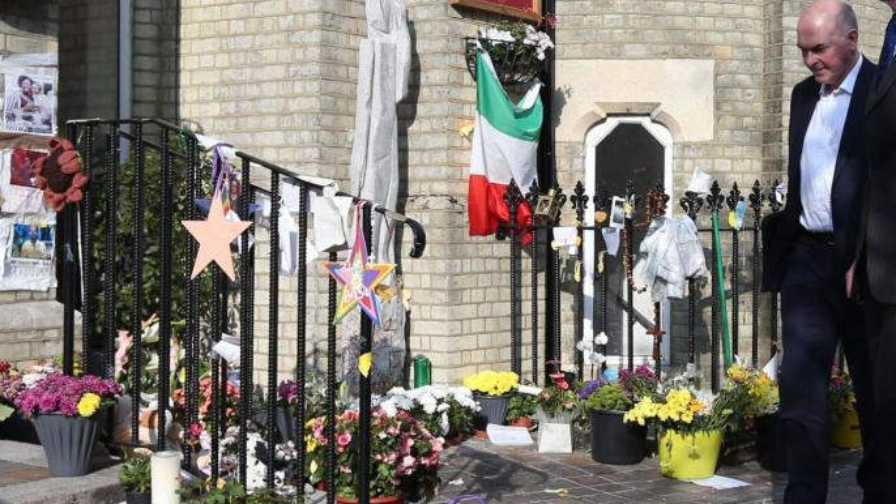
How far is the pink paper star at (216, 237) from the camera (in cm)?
555.1
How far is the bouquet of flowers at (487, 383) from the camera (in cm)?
921.9
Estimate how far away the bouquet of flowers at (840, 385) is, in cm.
844.5
